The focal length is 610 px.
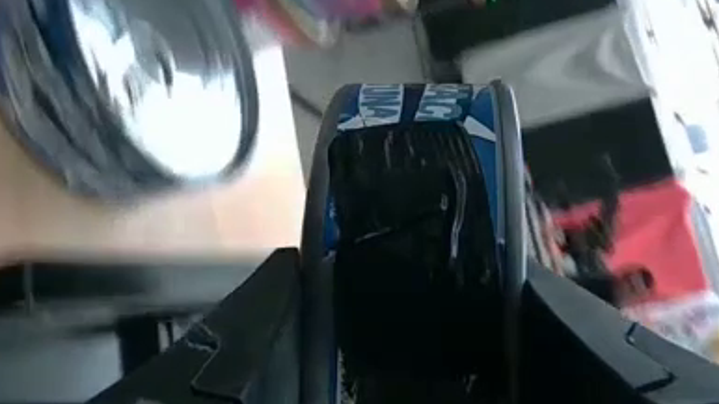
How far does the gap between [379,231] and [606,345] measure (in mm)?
36

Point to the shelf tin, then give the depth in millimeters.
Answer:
(120, 67), 154 millimeters

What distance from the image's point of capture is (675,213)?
4038 mm

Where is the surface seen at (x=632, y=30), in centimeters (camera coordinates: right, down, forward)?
(196.3, -123.5, 431.8)

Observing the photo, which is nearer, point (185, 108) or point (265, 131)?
point (185, 108)

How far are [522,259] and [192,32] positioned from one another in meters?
0.141

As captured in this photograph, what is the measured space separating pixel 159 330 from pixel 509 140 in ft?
1.090

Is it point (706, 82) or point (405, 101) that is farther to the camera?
point (706, 82)

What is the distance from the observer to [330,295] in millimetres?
93

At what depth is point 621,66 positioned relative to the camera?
4.496 meters

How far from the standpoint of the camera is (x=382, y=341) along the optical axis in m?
0.092

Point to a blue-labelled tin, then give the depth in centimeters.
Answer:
[406,293], 9.2 centimeters

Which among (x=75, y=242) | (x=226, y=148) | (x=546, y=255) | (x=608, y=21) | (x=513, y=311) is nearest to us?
(x=513, y=311)

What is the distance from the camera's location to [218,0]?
206mm

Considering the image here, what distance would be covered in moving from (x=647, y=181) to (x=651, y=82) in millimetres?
698

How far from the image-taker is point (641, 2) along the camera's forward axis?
410.5cm

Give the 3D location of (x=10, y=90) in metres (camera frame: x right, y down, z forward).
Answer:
(-0.088, -0.028, 0.149)

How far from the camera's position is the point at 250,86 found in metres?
0.214

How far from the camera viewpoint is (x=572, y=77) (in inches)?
184.39
